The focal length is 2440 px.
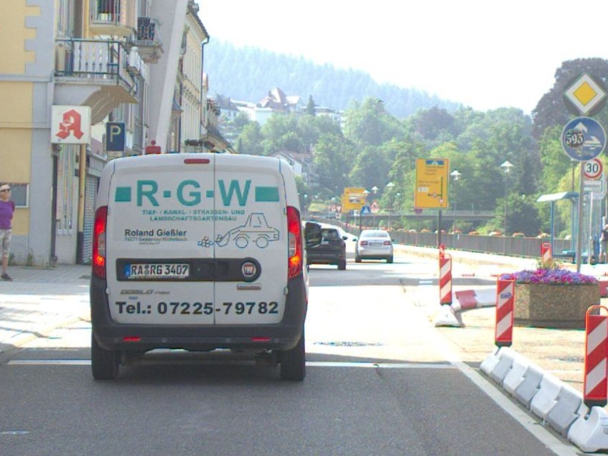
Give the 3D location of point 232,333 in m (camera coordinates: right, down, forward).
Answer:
(-0.56, 0.81, 19.04)

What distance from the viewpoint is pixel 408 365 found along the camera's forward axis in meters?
21.7

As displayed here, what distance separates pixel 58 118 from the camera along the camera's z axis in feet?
172

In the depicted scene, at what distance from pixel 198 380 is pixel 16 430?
4.00m

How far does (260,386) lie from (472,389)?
167 cm

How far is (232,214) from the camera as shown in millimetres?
19137

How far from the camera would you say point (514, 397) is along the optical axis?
61.2 feet

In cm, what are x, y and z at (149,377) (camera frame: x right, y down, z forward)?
(-126, 121, 1981)

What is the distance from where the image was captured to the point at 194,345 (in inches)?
749

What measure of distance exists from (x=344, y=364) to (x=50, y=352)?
10.1 feet

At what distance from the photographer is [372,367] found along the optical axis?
2140cm

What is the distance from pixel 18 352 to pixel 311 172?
494 centimetres

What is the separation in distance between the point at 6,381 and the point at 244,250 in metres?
2.19

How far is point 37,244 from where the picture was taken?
5230 cm

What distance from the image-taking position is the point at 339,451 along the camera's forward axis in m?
14.5

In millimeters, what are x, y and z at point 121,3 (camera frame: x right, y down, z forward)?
(-4903, -5995, 65429)

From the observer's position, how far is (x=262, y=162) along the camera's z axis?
1920 cm
